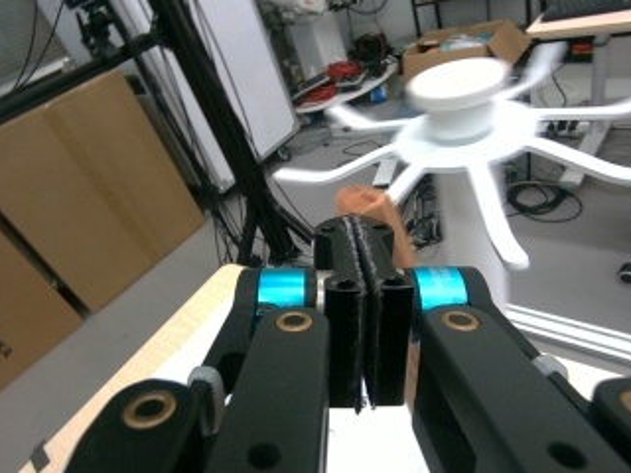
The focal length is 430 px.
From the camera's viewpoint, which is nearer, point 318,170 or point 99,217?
point 99,217

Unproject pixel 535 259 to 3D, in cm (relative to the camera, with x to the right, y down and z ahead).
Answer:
(72.4, 7.4, 142.5)

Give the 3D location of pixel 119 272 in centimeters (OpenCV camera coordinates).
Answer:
(-94.8, 17.6, 204.3)

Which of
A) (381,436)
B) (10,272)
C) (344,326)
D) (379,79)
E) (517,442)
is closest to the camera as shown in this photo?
(517,442)

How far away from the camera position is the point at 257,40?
241.0cm

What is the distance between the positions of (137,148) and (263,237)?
0.793 m

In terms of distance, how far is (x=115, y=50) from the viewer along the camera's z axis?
1187mm

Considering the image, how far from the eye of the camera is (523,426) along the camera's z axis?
4.8cm

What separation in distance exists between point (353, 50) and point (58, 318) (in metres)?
2.474

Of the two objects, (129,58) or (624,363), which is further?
(129,58)

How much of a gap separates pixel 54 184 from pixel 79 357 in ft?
2.433

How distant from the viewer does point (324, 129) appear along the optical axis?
279.8 cm

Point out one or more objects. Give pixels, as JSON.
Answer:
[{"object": "thin wooden handle", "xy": [365, 209]}]

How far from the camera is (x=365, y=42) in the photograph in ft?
9.694

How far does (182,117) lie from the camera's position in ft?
4.654

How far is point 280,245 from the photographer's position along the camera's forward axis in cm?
172.2

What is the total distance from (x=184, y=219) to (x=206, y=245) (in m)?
0.210

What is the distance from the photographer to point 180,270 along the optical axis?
207.0cm
